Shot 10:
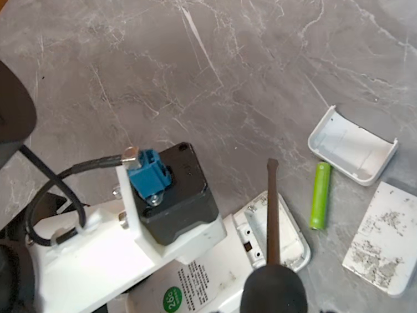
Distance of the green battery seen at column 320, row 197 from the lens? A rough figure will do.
~24 centimetres

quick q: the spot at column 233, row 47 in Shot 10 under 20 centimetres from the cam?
no

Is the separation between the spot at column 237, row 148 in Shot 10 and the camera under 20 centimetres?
no

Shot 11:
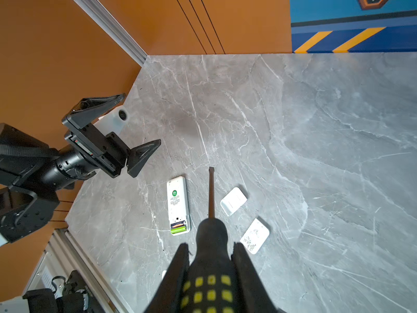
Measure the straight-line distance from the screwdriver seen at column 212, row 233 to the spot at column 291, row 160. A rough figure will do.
~33 centimetres

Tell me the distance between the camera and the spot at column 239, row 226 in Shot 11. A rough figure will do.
~38 centimetres

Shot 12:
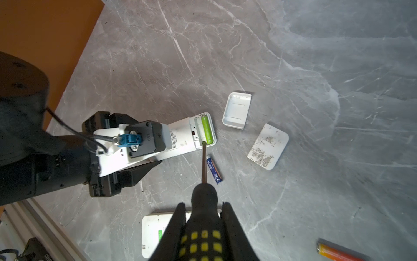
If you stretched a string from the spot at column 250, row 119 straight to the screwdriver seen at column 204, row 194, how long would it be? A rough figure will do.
~17 centimetres

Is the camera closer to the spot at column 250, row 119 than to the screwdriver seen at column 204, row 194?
no

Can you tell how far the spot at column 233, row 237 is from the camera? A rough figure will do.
~6 centimetres

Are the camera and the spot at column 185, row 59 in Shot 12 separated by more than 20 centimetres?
yes

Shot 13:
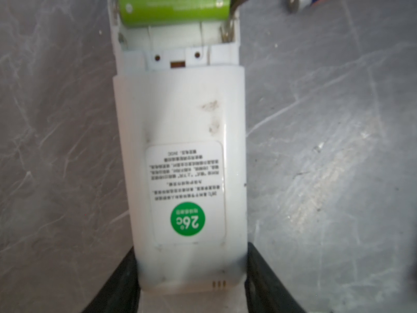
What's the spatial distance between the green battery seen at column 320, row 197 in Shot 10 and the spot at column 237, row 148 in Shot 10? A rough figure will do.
~9 centimetres

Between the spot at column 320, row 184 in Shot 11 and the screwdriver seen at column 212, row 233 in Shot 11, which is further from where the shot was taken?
the spot at column 320, row 184 in Shot 11

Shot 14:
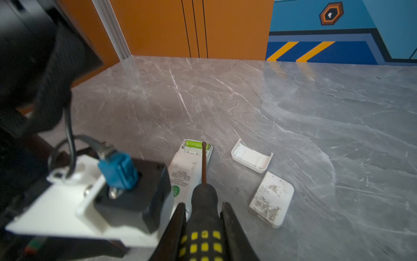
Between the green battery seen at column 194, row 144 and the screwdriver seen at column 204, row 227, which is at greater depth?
the green battery

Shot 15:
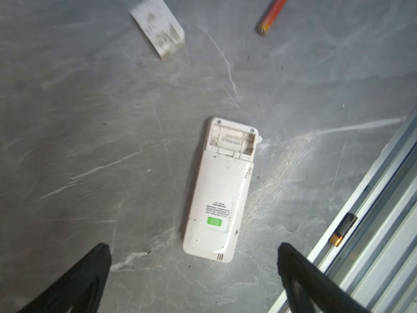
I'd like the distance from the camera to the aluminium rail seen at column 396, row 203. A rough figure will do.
~22 centimetres

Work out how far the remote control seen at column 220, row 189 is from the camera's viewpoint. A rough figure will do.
~19 centimetres

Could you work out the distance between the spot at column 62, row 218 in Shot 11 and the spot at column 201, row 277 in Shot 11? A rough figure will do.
~86 centimetres

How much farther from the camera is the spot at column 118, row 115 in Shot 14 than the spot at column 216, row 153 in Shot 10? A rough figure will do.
5 centimetres

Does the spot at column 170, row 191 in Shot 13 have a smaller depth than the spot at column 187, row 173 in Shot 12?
yes

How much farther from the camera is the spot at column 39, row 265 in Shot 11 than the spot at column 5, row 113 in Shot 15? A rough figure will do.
49 centimetres

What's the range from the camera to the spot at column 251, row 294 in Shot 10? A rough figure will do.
~9 centimetres

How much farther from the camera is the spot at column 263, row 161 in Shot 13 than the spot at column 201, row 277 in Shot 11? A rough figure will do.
2 centimetres

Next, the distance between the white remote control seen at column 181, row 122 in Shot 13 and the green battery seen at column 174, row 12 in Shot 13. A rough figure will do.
~4 centimetres

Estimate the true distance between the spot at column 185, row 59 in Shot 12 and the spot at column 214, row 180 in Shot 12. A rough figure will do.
~24 centimetres

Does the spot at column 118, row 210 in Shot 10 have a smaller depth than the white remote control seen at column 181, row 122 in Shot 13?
no

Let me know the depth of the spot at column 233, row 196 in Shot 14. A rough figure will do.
~19 centimetres

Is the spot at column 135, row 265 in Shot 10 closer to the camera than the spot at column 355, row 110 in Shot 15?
yes

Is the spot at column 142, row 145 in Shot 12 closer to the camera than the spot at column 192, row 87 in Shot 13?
no

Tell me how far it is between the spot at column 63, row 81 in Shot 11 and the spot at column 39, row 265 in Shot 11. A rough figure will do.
~63 centimetres

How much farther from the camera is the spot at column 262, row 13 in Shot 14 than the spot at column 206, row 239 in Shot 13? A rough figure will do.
33 centimetres

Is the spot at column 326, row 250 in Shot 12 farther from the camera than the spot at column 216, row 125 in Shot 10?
no

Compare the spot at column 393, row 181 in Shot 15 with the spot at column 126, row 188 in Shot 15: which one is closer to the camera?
the spot at column 126, row 188 in Shot 15

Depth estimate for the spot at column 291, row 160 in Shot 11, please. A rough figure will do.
~37 centimetres

